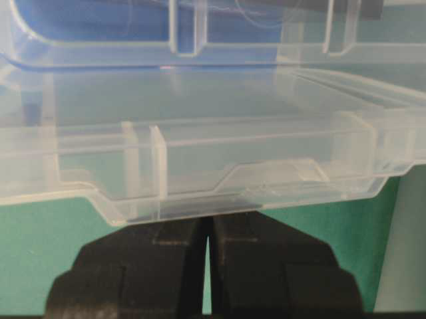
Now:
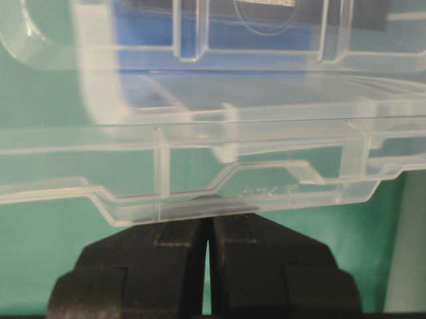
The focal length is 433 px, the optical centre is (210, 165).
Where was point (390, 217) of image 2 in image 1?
[374, 244]
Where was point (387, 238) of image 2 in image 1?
[371, 267]
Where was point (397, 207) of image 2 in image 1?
[383, 231]
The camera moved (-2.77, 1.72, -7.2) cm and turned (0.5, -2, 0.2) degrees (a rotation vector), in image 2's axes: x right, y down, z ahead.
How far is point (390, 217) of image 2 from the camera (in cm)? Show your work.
Same point in image 1: (374, 244)
Lens distortion: small
Corrected for the turn = (374, 244) rotated by (-0.5, 2, -0.2) degrees = (392, 248)
Parallax in y = 248 − 217 = 31 px
Pixels from centre = 248 − 165 = 83 px
Depth = (focal length × move down − pixels from centre × move ahead) ÷ parallax = (433 × 1.72 − 83 × (-7.2)) ÷ 31 = (744.76 − (-597.6)) ÷ 31 = 1342.36 ÷ 31 = 43.3 cm
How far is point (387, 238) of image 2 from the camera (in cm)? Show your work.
Same point in image 1: (371, 267)
Lens distortion: small
Corrected for the turn = (371, 267) rotated by (-0.5, 2, -0.2) degrees = (389, 272)
Parallax in y = 272 − 238 = 34 px
Pixels from centre = 272 − 165 = 107 px
Depth = (focal length × move down − pixels from centre × move ahead) ÷ parallax = (433 × 1.72 − 107 × (-7.2)) ÷ 34 = (744.76 − (-770.4)) ÷ 34 = 1515.16 ÷ 34 = 44.6 cm
